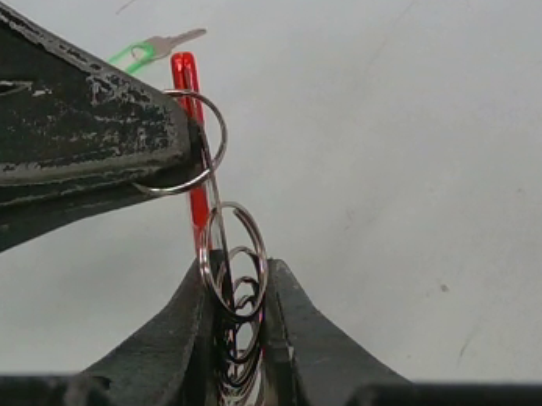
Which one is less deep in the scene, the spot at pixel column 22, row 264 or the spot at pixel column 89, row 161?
The spot at pixel column 89, row 161 is in front.
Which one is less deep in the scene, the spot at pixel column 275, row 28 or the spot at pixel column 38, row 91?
The spot at pixel column 38, row 91 is in front.
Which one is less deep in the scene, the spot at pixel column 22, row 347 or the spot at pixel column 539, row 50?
The spot at pixel column 22, row 347 is in front.
